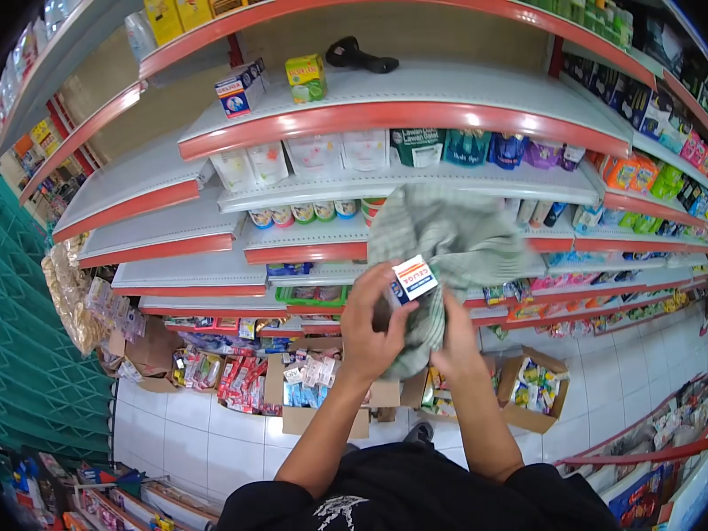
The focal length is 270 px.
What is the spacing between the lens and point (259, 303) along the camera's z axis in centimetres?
88.4

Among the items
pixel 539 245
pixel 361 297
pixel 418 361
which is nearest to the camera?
pixel 361 297

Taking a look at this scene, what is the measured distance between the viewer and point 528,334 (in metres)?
1.27

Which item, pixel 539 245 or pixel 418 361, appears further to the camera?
pixel 539 245

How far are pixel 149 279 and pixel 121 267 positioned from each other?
288 millimetres

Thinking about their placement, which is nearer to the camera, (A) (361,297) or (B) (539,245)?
(A) (361,297)

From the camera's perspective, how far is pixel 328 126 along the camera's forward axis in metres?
0.44

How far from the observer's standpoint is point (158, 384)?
135.2 centimetres

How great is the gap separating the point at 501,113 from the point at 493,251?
0.31 meters

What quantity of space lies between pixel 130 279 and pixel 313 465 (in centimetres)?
114.5

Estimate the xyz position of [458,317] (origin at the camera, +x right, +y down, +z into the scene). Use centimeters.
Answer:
(11.8, 5.8, 28.8)

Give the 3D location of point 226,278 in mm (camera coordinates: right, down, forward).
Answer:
(-416, 40, 819)

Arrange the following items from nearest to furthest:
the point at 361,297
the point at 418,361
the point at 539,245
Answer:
the point at 361,297 → the point at 418,361 → the point at 539,245

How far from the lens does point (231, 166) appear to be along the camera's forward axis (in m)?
0.49

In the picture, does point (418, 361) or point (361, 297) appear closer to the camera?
point (361, 297)

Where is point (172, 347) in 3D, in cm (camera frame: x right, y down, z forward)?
(-111.9, 48.9, 134.3)

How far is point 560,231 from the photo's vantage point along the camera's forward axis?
571mm

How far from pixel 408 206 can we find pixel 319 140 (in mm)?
243

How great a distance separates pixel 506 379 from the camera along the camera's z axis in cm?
107.7

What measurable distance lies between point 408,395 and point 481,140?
112.5 cm

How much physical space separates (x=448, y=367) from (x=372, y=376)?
93 millimetres

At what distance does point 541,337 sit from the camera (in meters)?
1.25

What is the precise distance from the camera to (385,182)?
48.7 cm
